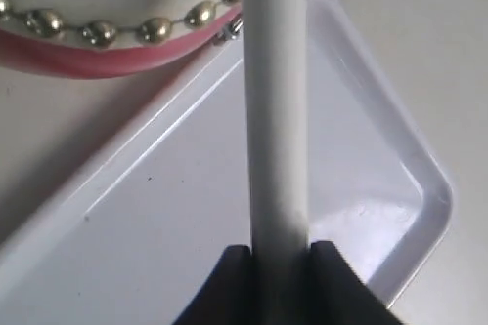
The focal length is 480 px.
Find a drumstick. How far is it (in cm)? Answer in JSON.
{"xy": [275, 14], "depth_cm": 9.5}
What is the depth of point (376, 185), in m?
0.298
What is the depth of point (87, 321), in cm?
22.6
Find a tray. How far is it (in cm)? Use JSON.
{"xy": [106, 265], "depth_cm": 22.7}
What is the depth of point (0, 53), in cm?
13.0
